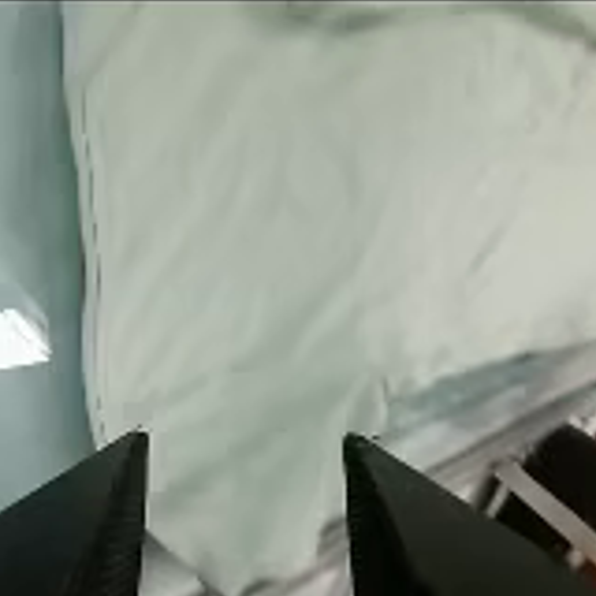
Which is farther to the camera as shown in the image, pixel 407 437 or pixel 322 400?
pixel 407 437

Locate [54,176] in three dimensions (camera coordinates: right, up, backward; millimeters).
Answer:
(-69, 34, -252)

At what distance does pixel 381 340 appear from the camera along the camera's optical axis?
0.467m

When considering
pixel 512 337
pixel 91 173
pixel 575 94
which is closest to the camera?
pixel 91 173

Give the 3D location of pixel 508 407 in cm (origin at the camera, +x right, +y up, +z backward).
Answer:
(16.6, -8.7, -71.3)

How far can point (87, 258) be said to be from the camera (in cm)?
27.6

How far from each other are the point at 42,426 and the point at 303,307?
0.440ft

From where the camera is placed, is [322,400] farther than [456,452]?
No

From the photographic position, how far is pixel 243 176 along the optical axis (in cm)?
31.8

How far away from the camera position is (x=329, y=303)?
0.407m

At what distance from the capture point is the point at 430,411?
579 mm

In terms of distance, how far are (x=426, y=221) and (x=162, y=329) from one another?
174 mm

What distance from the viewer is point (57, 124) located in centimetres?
24.5

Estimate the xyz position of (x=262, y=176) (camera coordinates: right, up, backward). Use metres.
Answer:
(-0.013, 0.044, -0.325)

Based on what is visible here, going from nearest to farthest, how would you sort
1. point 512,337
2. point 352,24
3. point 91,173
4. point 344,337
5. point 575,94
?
point 91,173 → point 352,24 → point 344,337 → point 575,94 → point 512,337

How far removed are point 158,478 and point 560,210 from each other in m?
0.344

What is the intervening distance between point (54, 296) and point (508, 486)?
0.552 m

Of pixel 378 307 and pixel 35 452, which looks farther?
pixel 378 307

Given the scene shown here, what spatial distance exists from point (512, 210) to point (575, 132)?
0.067 metres

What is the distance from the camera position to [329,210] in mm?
371

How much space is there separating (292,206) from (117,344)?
0.089 meters

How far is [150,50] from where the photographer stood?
0.850 feet

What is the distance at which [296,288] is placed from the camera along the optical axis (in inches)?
14.87
